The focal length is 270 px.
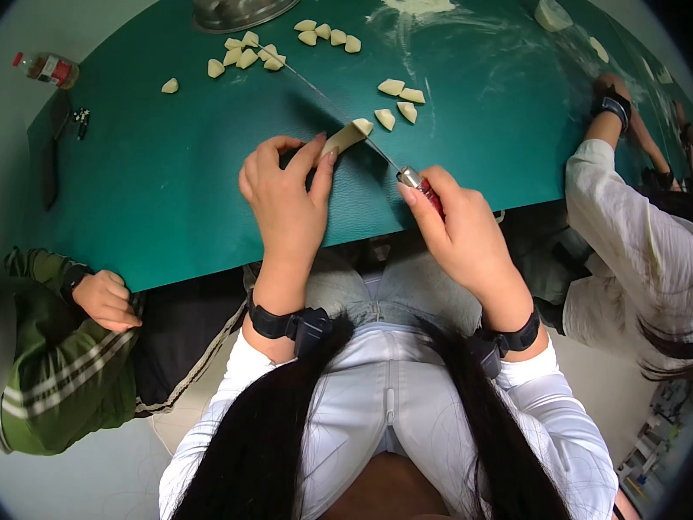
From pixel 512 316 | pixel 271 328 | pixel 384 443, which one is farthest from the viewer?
pixel 271 328

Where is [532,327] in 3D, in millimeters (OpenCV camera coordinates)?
(191, 68, 219)

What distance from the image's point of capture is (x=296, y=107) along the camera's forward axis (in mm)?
280

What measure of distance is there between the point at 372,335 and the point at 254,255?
0.621 feet

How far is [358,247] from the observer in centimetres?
63.8

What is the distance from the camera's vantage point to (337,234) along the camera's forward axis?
0.995 feet

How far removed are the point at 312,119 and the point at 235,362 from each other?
32.6 centimetres

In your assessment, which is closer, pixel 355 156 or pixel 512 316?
pixel 512 316

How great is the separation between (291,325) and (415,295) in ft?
0.77

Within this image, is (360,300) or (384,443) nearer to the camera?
(384,443)

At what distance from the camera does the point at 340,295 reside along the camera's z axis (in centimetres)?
45.3

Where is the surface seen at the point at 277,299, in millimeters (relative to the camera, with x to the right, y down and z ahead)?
(-73, 42, 276)

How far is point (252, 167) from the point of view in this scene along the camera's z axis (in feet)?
0.82

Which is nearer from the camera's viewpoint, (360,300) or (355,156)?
(355,156)

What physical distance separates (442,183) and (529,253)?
426 millimetres

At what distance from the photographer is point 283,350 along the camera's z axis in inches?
12.05

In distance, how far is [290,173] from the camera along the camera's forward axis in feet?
0.79

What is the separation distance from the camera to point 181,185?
0.29m

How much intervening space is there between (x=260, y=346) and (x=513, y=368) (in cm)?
30.6

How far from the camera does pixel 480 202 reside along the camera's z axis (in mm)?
209

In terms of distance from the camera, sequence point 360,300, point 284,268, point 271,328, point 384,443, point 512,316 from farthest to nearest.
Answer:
point 360,300, point 271,328, point 284,268, point 512,316, point 384,443

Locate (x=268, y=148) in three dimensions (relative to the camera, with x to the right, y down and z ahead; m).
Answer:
(-0.076, -0.111, 0.240)

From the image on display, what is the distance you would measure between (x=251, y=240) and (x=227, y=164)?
10.2 cm
